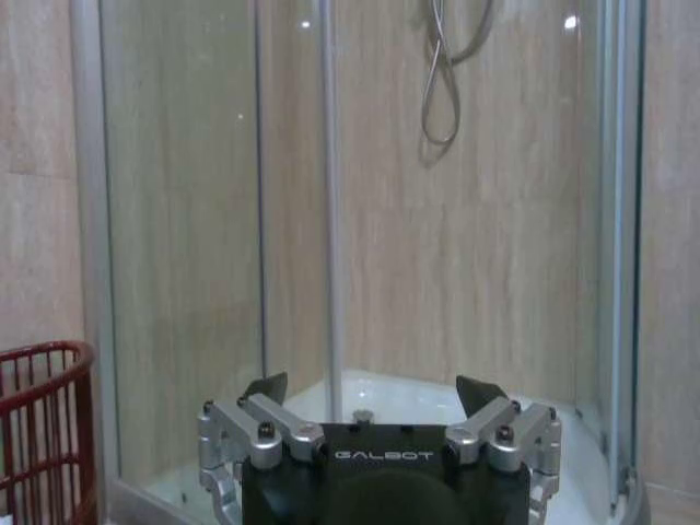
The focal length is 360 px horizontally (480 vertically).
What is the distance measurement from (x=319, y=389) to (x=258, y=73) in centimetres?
35.2

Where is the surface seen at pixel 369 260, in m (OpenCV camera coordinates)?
(0.041, -0.004, 1.321)

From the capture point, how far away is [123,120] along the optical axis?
25.55 inches

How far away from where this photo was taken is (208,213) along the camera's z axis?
57.2 centimetres

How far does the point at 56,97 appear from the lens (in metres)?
0.598

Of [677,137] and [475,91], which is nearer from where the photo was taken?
[677,137]

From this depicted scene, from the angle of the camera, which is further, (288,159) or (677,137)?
(677,137)

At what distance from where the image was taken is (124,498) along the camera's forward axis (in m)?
0.641

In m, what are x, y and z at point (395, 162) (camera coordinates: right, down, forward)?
(0.133, -0.265, 1.269)

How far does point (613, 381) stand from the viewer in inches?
25.47

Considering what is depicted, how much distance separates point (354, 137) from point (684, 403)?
44.72 inches

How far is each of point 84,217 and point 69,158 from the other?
0.078 metres

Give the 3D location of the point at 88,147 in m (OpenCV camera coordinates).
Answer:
(-0.488, -0.154, 0.638)

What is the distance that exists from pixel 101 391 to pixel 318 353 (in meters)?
0.408

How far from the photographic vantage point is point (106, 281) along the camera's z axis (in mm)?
634

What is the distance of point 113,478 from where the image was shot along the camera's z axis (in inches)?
24.59

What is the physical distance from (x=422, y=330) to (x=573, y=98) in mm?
694

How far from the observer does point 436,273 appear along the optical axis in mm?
1213

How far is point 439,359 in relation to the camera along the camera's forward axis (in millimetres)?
1216

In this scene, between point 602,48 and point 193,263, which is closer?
point 193,263

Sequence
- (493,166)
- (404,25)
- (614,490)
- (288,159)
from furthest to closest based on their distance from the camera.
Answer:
(404,25), (493,166), (614,490), (288,159)

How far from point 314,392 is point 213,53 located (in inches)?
16.59

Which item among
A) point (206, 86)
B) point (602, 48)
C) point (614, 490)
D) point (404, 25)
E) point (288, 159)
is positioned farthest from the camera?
point (404, 25)
